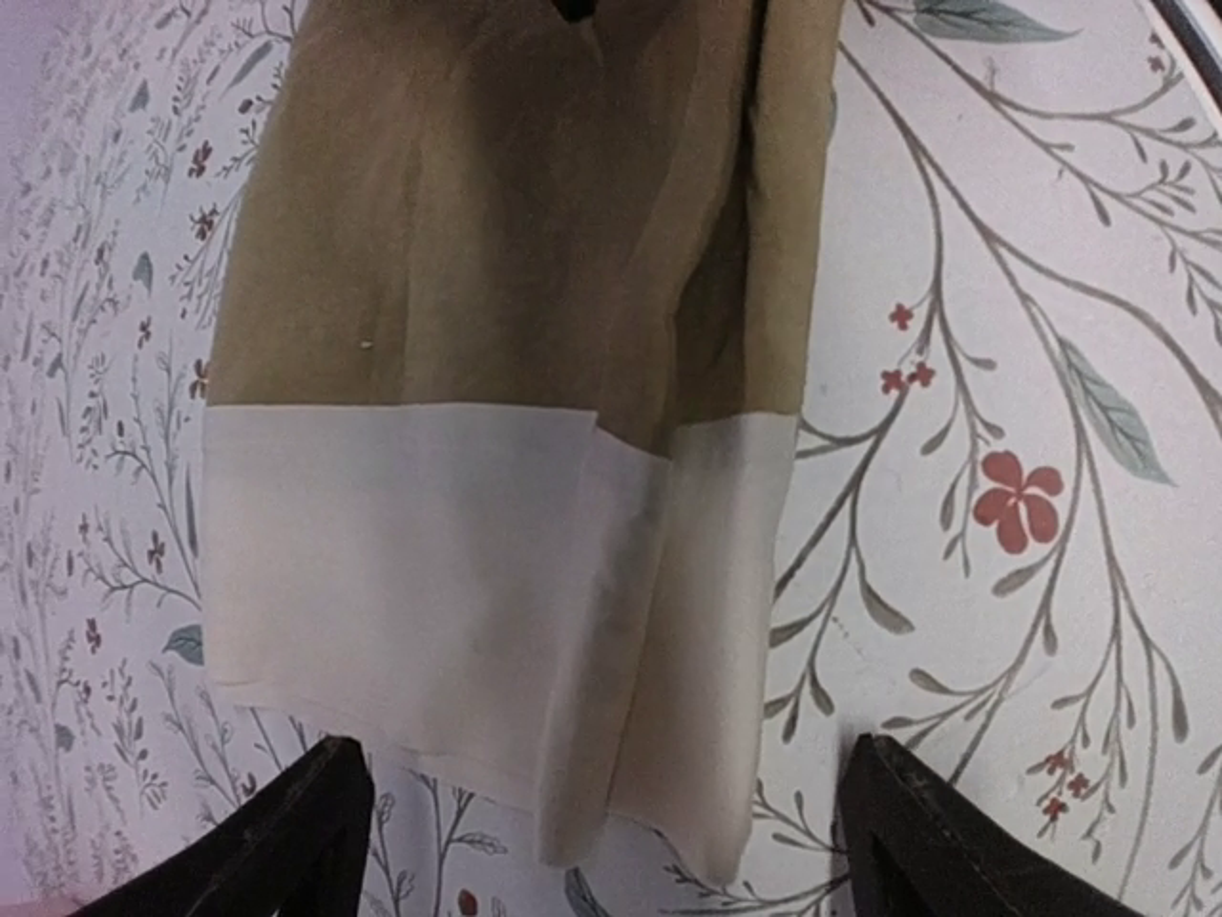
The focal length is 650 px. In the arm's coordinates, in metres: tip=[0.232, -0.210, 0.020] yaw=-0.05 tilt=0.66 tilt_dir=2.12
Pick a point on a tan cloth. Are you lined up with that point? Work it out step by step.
Tan cloth: pixel (520, 211)
Where the gripper would land, going straight down: (641, 748)
Gap right in the picture ≈ -0.023 m
Gap up in the picture ≈ 0.101 m
Picture right, in the arm's axes = (cos(yaw), sin(yaw)) = (cos(-0.05), sin(-0.05)) = (0.999, -0.050)
Picture up, in the arm's axes = (-sin(yaw), cos(yaw)) = (0.050, 0.999)
Move = gap right · picture right + gap up · picture up = -0.023 · (0.999, -0.050) + 0.101 · (0.050, 0.999) = (-0.018, 0.102) m
Goal = tip + move = (0.232, -0.210) + (-0.018, 0.102) = (0.214, -0.108) m
Distance to move = √((-0.018)² + 0.102²) = 0.104 m
Lined up (within 0.02 m)? 0.104 ≥ 0.02, so no
